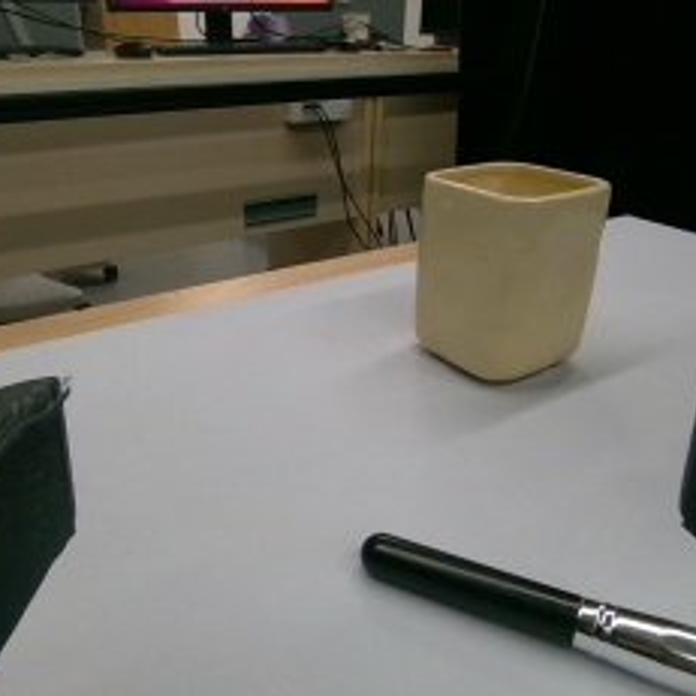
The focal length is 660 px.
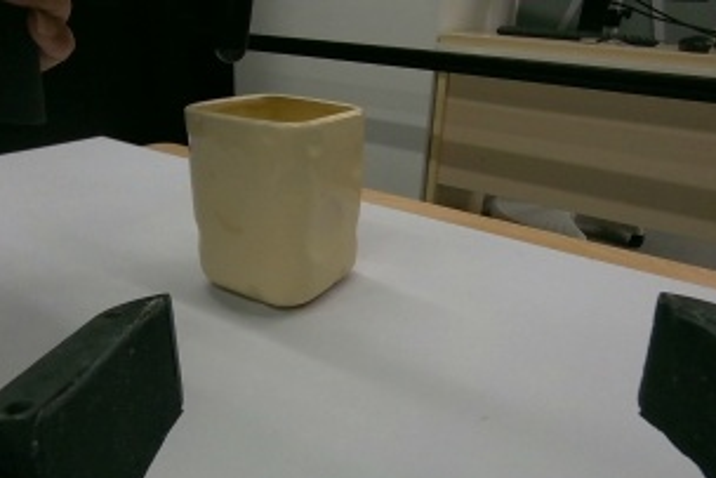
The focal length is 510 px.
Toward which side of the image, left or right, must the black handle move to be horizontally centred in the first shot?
left
